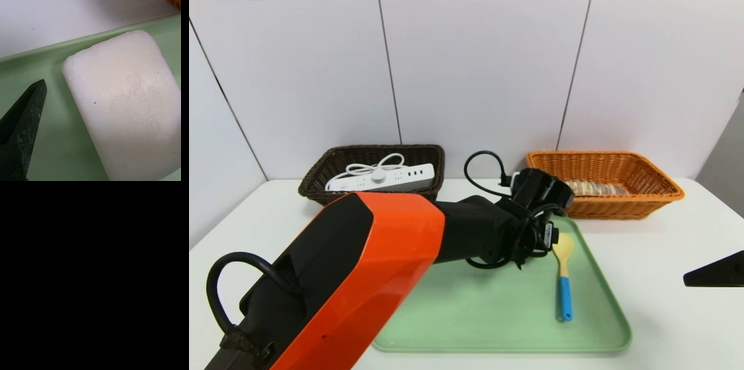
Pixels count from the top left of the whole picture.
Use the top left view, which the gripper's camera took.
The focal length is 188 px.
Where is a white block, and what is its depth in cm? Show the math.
Location: (132, 110)
Opposite edges: (104, 41), (164, 176)
Span in pixels = √((164 − 104)² + (176 − 41)²) = 148 px
Real span ≈ 8.2 cm
Depth = focal length × real span / span in pixels = 188 × 8.2 / 148 = 10.4 cm
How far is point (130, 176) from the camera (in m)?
0.095
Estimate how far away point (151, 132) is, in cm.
10.0
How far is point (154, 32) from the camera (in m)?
0.141
